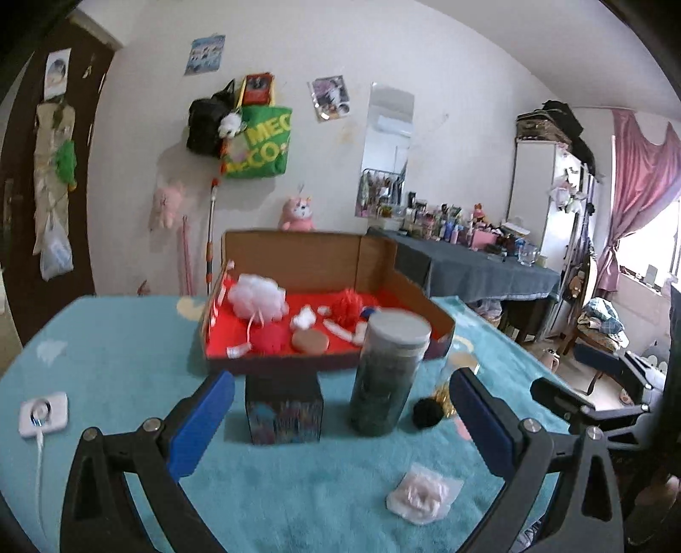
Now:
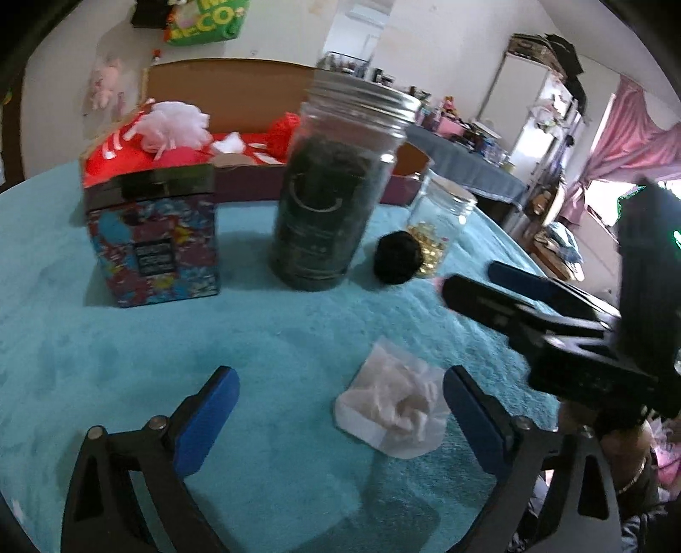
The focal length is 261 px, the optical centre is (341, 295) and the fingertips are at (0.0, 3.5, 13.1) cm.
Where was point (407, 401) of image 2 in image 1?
[427, 496]
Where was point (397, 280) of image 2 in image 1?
[429, 425]
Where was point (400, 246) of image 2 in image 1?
[427, 411]
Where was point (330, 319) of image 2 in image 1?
[385, 454]
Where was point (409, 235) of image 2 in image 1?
[433, 400]
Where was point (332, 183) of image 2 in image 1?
[385, 391]
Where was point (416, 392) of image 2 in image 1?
[433, 491]
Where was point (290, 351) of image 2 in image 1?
[362, 472]
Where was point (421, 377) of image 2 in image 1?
[437, 483]
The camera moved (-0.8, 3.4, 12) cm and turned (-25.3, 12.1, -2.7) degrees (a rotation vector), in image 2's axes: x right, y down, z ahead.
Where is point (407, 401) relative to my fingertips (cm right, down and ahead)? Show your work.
In image 1: (427, 496)
Lens distortion: too large to triangulate
Depth ≈ 12.0 cm
Right of the camera ≈ 3.3 cm
Down from the camera ≈ 5.3 cm
From the fingertips = (right, down, depth) − fingertips = (3.3, 5.3, 12.0) − (0.0, 3.5, 13.1) = (3.3, 1.8, -1.1) cm
If I closed now, would that point be between the fingertips? maybe
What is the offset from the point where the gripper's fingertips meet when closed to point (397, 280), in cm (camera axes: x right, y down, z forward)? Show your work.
In image 1: (429, 425)
Lens distortion: too large to triangulate
Depth ≈ 18.3 cm
Right of the camera = (x − centre x) × depth / focal length = (397 − 341) × 18.3 / 261 = 3.9 cm
Down from the camera = (y − centre y) × depth / focal length = (280 − 295) × 18.3 / 261 = -1.1 cm
From the fingertips = (right, down, depth) − fingertips = (3.9, -1.1, 18.3) − (0.0, 3.5, 13.1) = (3.9, -4.6, 5.2) cm
If I closed now, would that point be between the fingertips? no
